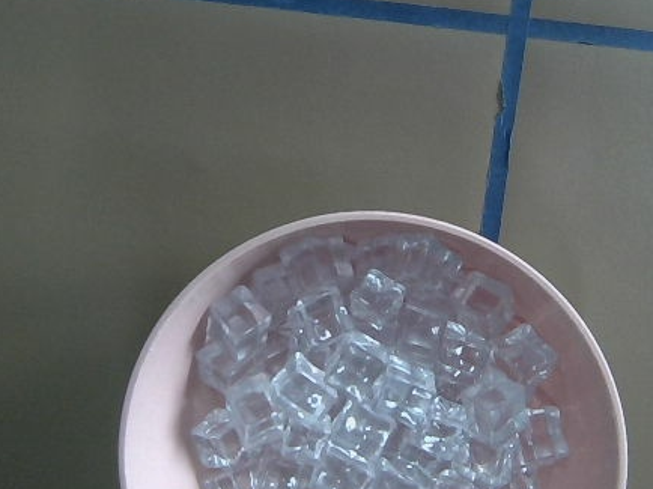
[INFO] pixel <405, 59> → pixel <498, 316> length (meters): 0.140
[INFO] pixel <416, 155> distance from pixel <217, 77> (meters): 0.112
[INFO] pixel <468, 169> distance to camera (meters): 0.358
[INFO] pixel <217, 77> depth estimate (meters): 0.366
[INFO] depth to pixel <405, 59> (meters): 0.355
